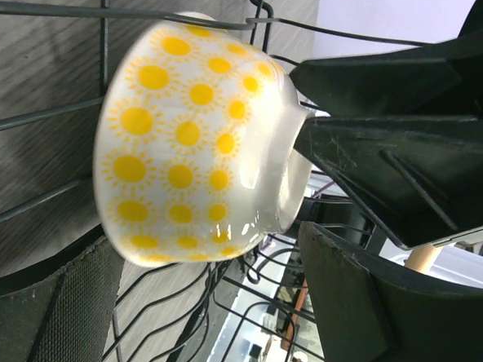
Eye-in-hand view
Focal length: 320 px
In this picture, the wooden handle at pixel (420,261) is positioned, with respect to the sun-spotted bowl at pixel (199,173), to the right.
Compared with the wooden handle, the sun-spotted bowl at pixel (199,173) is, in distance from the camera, closer.
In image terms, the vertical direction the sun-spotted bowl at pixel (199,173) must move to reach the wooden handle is down.
